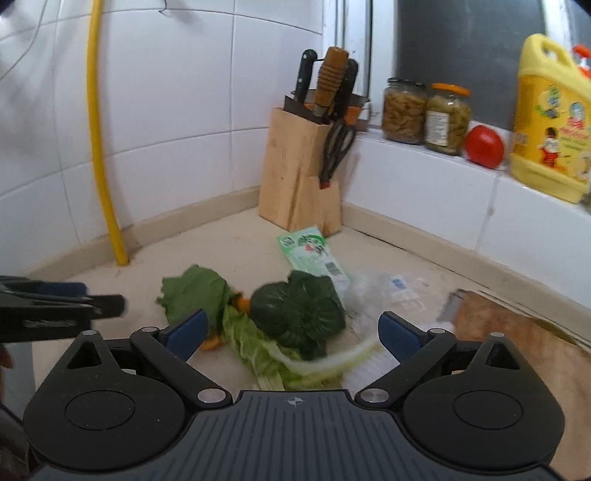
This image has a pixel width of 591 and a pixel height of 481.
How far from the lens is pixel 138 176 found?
395 mm

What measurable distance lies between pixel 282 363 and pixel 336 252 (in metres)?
0.241

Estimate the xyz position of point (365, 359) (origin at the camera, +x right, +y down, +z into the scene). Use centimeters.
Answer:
(6.3, 9.6, 22.7)

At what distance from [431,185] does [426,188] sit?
1.0cm

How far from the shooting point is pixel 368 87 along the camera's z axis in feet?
1.654

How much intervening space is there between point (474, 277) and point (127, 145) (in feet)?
1.955

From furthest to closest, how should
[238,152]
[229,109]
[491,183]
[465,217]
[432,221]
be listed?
[238,152]
[229,109]
[432,221]
[465,217]
[491,183]

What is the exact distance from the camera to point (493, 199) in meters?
0.319

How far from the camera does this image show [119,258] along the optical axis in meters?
0.377

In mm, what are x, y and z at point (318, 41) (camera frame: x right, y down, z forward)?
(56, -517, 520)

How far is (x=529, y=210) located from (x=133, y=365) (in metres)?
0.450

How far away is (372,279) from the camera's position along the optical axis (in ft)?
0.911

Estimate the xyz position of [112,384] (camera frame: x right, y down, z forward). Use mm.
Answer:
(-47, 33, 52)

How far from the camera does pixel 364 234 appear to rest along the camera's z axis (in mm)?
495

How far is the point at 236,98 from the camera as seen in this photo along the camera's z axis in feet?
1.520

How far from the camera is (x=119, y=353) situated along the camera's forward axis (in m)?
0.073

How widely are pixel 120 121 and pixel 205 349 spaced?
0.366m

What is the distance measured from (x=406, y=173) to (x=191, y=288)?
36.7cm

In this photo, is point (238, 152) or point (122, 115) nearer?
point (122, 115)

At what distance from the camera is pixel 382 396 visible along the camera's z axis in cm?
5.6

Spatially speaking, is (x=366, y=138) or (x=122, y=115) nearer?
(x=122, y=115)

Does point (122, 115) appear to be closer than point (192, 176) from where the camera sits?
Yes

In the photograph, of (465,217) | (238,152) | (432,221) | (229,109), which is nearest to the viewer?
(465,217)
